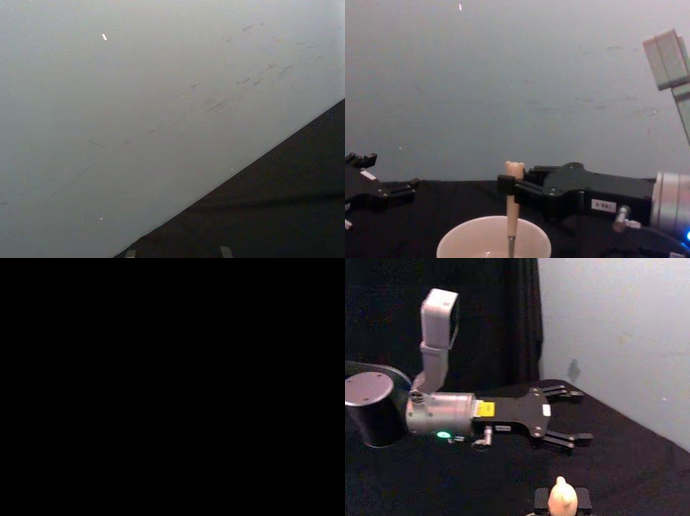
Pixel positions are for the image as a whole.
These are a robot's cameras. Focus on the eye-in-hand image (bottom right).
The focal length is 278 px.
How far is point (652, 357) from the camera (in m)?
0.55
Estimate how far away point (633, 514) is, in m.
0.37
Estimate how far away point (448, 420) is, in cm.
32.9
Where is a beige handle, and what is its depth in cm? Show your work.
Pixel: (560, 504)
Edge pixels: (549, 496), (577, 503)
Size in the image = √((577 - 549)² + (503 - 496)²) = 29 px
Physical size ≈ 1.5 cm
Distance = focal length · physical size / size in the image = 278 · 1.5 / 29 = 14.4 cm
